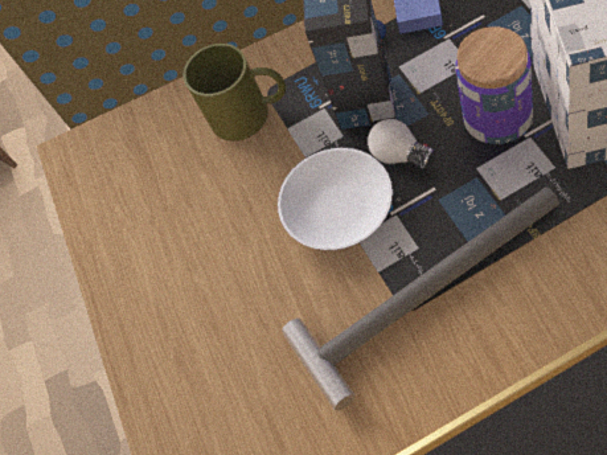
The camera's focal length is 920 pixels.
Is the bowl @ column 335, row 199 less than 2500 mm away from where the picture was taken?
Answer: Yes
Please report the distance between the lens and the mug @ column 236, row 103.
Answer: Looking through the camera, the mug @ column 236, row 103 is about 1140 mm away.
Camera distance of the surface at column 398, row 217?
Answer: From where the picture was taken, the surface at column 398, row 217 is about 1094 mm away.
